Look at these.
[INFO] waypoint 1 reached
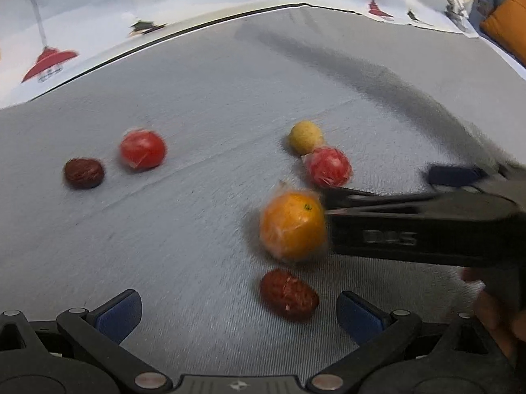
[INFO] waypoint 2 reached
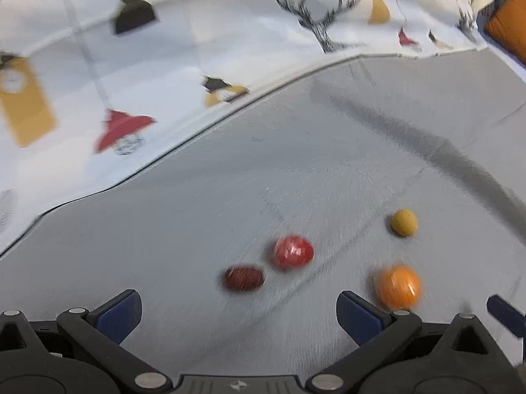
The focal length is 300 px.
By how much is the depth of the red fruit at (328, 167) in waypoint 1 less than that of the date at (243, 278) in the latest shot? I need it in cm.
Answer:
4.3 centimetres
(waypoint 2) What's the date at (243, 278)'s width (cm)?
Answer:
2.2 centimetres
